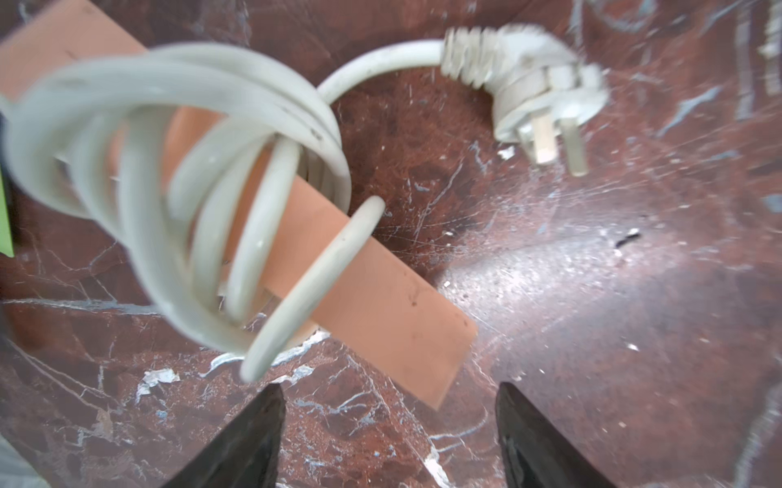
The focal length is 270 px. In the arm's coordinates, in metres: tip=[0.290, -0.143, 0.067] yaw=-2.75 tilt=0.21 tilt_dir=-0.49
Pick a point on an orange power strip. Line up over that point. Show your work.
Orange power strip: at (381, 296)
Where the gripper would land: (403, 306)
Offset right in the picture ~ -0.003 m
Offset up in the picture ~ 0.035 m
Picture right, in the arm's axes = (cos(yaw), sin(yaw)) = (cos(-2.75), sin(-2.75)) = (-0.924, -0.382)
Picture up, in the arm's axes = (-sin(yaw), cos(yaw)) = (0.382, -0.924)
Move = offset right * picture right + offset up * picture up = -0.003 * (-0.924, -0.382) + 0.035 * (0.382, -0.924) = (0.016, -0.031) m
Goal = tip + move = (0.290, -0.143) + (0.016, -0.031) = (0.306, -0.174) m
Distance to move = sqrt(0.016**2 + (-0.031)**2) = 0.035 m
Lined up before the move (within 0.02 m)? 0.035 >= 0.02, so no
